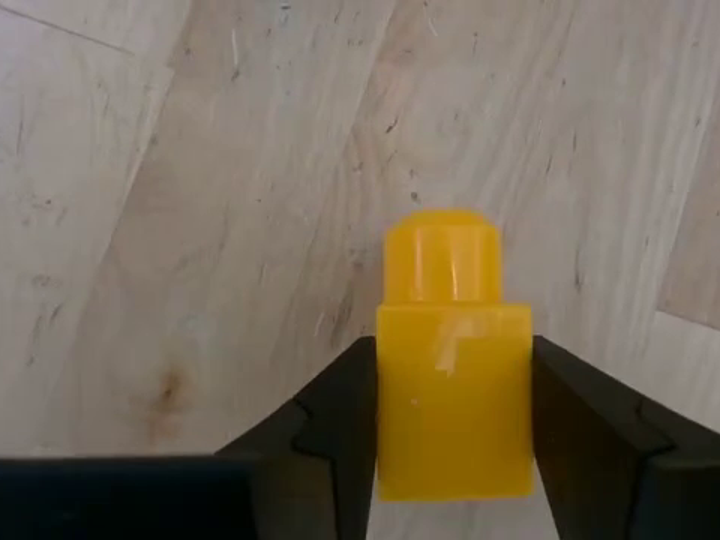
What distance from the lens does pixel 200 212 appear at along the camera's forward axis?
0.125 m

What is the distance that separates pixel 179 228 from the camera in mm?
124

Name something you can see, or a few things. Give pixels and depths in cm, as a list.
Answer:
- table [146, 270]: 12.3 cm
- yellow brick [455, 377]: 9.4 cm

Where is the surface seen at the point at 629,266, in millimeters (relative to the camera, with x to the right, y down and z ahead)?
(73, -1, 125)

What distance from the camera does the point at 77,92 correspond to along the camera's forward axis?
0.126 m

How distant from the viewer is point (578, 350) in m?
0.123

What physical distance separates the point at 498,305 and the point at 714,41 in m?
0.109

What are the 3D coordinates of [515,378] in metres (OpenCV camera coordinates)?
(0.031, 0.022, 0.093)

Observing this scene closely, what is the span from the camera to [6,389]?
4.77 inches

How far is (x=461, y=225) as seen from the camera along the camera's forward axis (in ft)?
0.331

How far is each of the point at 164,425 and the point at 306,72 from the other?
9.5 centimetres

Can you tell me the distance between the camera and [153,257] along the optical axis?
4.87 inches

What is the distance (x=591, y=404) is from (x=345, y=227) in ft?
0.245

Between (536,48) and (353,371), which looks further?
(536,48)

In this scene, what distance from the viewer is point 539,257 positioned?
0.125m

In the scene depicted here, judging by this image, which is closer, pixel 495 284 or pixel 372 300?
pixel 495 284

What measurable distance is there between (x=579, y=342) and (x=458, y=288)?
0.156 feet
